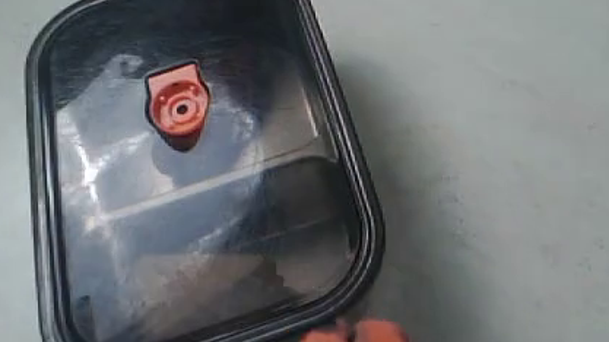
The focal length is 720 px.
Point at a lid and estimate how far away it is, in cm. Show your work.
Pixel: (206, 202)
Edges: (32, 219), (350, 114)
Apparent span = √((350 - 32)² + (219 - 114)²) = 335 px
Actual span ≈ 15.0 cm
Distance = focal length · actual span / apparent span = 720 · 15.0 / 335 = 32.2 cm
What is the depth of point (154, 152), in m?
0.339
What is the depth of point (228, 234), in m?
0.316
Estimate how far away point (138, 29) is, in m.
0.370
